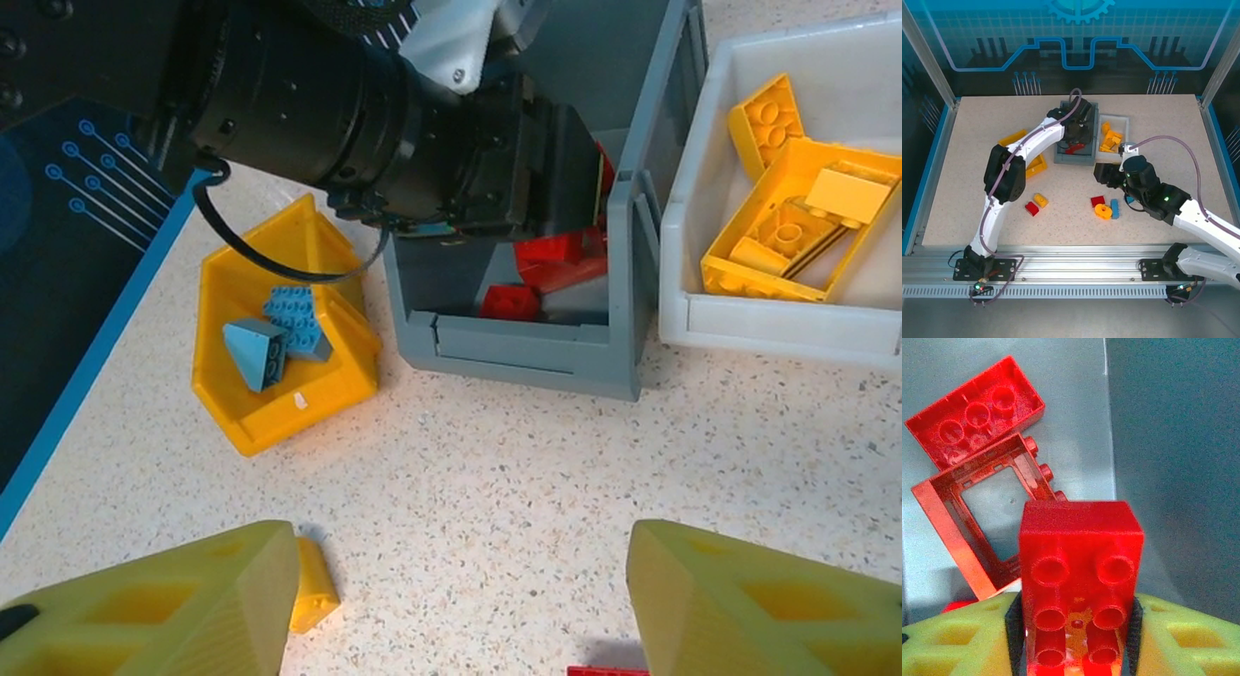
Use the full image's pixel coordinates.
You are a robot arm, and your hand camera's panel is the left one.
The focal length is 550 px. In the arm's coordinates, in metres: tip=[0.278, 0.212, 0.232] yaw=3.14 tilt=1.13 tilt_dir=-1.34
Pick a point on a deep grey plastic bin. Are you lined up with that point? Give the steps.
Deep grey plastic bin: pixel (520, 359)
Spot straight below the gripper: (671, 659)
Offset right in the image: about -0.041 m
Offset up in the image: about 0.147 m
Image right, in the arm's axes = (cos(yaw), sin(yaw)) = (cos(3.14), sin(3.14)) = (-1.000, 0.002)
Image up, in the arm's axes = (-sin(yaw), cos(yaw)) = (-0.002, -1.000)
Move = offset right * image right + offset up * image up = -0.041 * (-1.000, 0.002) + 0.147 * (-0.002, -1.000) = (0.041, -0.147) m
Goal = tip + move = (0.278, 0.212) + (0.041, -0.147) = (0.319, 0.065) m
Distance to move = sqrt(0.041^2 + (-0.147)^2) = 0.153 m
Lined up (within 0.02 m)? 0.153 >= 0.02, so no
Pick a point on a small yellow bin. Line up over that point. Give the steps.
Small yellow bin: pixel (282, 409)
Spot straight below the gripper: (671, 659)
Offset right in the image: about -0.226 m
Offset up in the image: about 0.166 m
Image right, in the arm's axes = (cos(yaw), sin(yaw)) = (cos(3.14), sin(3.14)) = (-1.000, 0.002)
Image up, in the arm's axes = (-sin(yaw), cos(yaw)) = (-0.002, -1.000)
Move = offset right * image right + offset up * image up = -0.226 * (-1.000, 0.002) + 0.166 * (-0.002, -1.000) = (0.226, -0.166) m
Goal = tip + move = (0.278, 0.212) + (0.226, -0.166) = (0.504, 0.046) m
Distance to move = sqrt(0.226^2 + (-0.166)^2) = 0.280 m
Lined up already (within 0.02 m)? 0.280 >= 0.02, so no
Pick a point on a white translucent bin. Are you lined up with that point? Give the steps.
White translucent bin: pixel (761, 330)
Spot straight below the gripper: (671, 659)
Offset right in the image: about 0.080 m
Offset up in the image: about 0.136 m
Image right, in the arm's axes = (cos(yaw), sin(yaw)) = (cos(3.14), sin(3.14)) = (-1.000, 0.002)
Image up, in the arm's axes = (-sin(yaw), cos(yaw)) = (-0.002, -1.000)
Move = offset right * image right + offset up * image up = 0.080 * (-1.000, 0.002) + 0.136 * (-0.002, -1.000) = (-0.080, -0.136) m
Goal = tip + move = (0.278, 0.212) + (-0.080, -0.136) = (0.198, 0.076) m
Distance to move = sqrt((-0.080)^2 + (-0.136)^2) = 0.158 m
Lined up (within 0.02 m)? 0.158 >= 0.02, so no
